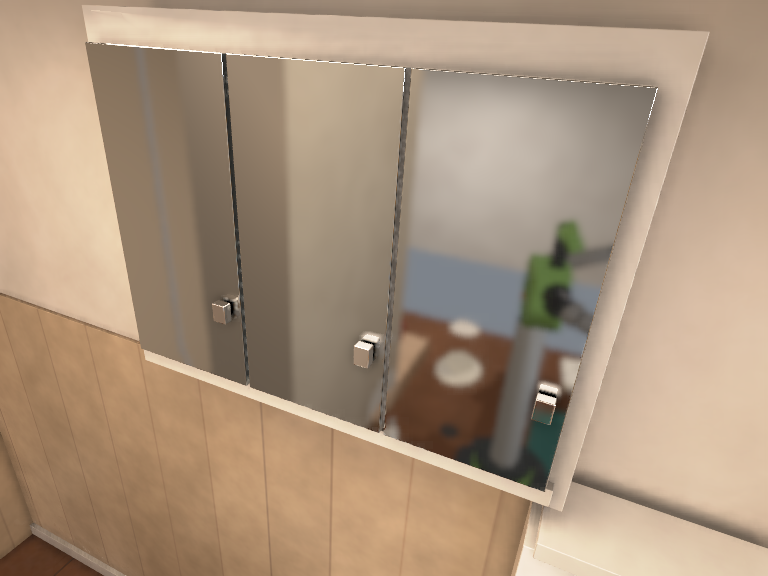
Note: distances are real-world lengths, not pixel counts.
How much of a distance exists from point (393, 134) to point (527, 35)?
214 mm

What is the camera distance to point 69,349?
1.630 meters

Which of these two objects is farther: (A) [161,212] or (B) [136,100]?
(A) [161,212]

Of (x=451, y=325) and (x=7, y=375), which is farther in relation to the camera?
(x=7, y=375)

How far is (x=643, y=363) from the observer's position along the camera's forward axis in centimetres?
88.7

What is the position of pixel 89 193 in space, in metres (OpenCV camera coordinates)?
(-0.785, -0.252, 1.316)

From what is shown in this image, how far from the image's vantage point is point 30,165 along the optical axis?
1371 millimetres

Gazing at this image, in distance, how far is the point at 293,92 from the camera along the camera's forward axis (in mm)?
755

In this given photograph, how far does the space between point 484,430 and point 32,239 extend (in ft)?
4.774

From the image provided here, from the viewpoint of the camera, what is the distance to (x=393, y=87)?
0.690m

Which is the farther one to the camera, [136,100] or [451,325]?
[136,100]

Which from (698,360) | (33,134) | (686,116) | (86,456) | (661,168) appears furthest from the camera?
(86,456)

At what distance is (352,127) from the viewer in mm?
737

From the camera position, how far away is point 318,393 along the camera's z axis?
98.1 centimetres

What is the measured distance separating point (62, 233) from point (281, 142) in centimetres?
99.6

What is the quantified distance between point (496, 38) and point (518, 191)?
0.199 metres

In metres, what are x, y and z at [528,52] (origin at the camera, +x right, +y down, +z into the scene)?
(0.185, -0.302, 0.633)

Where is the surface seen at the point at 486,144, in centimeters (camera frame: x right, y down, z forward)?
(13.9, -19.4, 66.8)

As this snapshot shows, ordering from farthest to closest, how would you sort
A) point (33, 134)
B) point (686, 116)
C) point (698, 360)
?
point (33, 134), point (698, 360), point (686, 116)

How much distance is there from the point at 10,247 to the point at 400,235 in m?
1.446

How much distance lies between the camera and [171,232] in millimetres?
976

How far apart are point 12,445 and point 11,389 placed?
0.370 meters

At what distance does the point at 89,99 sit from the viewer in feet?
3.896
